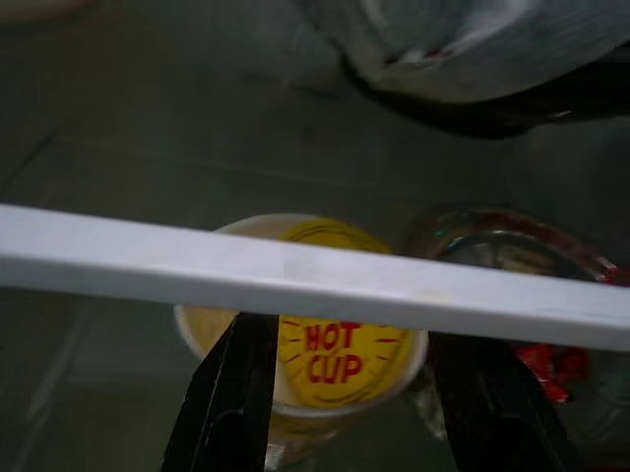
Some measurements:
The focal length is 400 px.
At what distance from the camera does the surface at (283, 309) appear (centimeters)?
6 cm.
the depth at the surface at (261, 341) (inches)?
3 in.
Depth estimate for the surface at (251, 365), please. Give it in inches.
3 in.
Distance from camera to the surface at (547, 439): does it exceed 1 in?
Yes.
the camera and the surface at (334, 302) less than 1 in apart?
No.
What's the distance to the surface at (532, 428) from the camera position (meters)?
0.06 m.
